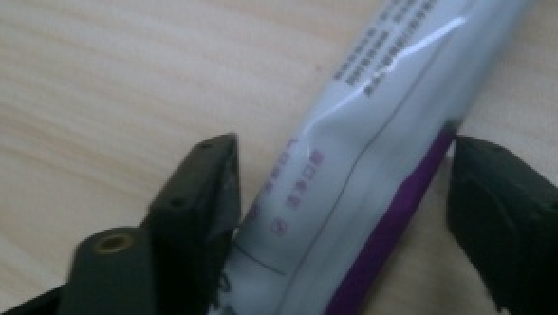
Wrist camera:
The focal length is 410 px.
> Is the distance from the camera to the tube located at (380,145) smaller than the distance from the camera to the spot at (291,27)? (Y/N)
Y
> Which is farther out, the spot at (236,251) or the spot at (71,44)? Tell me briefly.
The spot at (71,44), by depth.
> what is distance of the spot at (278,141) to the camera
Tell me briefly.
Approximately 12.2 cm.
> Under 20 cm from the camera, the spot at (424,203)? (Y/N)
Y
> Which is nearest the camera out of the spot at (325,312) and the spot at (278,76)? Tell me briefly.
The spot at (325,312) is in front.
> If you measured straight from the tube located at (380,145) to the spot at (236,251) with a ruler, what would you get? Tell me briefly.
approx 4.1 cm
